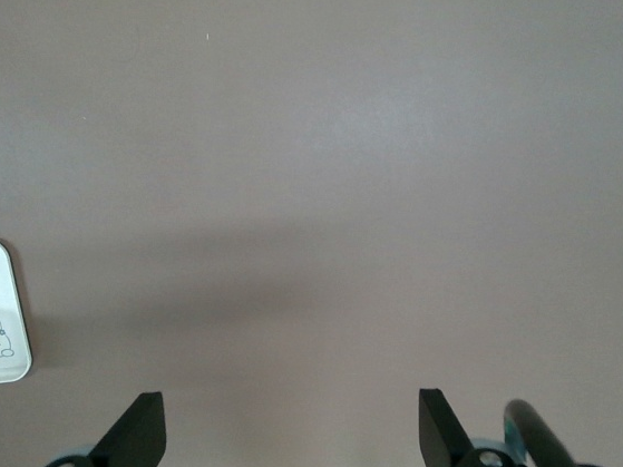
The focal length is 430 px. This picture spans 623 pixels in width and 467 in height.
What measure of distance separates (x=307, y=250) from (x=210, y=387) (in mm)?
261

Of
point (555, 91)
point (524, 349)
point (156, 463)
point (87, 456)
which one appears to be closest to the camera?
point (87, 456)

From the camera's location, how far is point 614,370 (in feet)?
2.128

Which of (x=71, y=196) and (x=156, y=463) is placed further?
(x=71, y=196)

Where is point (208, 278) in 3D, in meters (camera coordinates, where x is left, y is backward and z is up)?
(0.150, -0.632, -0.065)

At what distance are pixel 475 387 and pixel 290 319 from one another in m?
0.306

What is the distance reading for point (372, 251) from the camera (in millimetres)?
624

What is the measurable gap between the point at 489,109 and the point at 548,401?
457 mm

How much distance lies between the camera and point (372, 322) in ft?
2.101

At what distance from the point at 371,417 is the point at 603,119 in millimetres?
550

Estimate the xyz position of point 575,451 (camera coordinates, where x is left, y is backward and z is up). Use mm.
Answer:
(-424, -672, -351)

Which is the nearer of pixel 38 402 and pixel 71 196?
pixel 71 196

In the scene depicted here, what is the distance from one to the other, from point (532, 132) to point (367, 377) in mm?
429

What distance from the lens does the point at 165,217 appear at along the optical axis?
619 millimetres

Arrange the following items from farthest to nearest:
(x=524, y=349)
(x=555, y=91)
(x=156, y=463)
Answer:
1. (x=524, y=349)
2. (x=555, y=91)
3. (x=156, y=463)

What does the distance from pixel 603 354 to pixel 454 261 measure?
28.2 centimetres

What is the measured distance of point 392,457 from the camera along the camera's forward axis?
67.6 cm

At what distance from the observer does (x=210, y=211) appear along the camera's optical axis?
617 mm

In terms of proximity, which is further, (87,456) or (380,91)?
(380,91)

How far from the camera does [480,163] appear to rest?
0.602 metres

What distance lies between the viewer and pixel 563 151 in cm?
59.8

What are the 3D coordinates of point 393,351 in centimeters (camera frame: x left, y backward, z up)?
(-12.5, -64.7, -17.9)

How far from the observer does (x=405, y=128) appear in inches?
23.46
